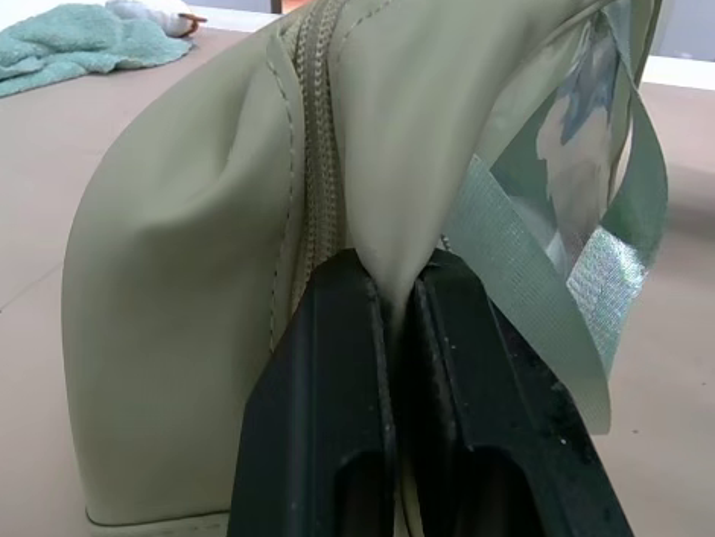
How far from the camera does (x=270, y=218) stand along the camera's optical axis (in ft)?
0.300

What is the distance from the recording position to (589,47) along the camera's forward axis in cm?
15.8

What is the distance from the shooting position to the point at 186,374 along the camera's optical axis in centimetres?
10.0

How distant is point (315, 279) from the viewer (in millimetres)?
80

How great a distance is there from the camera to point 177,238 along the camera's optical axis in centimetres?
8.7

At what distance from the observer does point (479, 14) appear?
99 mm

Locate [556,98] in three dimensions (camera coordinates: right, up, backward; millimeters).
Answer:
(50, 43, -151)

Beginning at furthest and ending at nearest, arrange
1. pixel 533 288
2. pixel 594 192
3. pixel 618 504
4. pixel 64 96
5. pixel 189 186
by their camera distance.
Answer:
1. pixel 64 96
2. pixel 594 192
3. pixel 533 288
4. pixel 189 186
5. pixel 618 504

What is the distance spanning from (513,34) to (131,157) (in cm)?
6.7

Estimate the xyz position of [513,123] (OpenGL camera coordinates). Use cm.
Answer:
(3.5, 3.3, -13.4)

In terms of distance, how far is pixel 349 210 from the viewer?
0.086 m

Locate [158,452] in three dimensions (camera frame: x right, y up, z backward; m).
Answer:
(-0.035, -0.032, -0.104)

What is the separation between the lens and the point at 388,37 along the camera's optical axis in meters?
0.093

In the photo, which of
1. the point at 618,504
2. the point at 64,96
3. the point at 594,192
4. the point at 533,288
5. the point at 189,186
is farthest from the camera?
the point at 64,96

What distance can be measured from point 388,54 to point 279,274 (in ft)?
0.128

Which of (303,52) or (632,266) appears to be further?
(632,266)

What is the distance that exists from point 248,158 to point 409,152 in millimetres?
24

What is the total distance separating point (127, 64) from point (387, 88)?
57.1 centimetres

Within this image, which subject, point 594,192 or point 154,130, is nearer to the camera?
point 154,130

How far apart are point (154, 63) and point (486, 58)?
583mm

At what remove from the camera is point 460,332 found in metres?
0.068

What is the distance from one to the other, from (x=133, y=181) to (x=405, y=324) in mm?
46

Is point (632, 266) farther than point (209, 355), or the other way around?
point (632, 266)
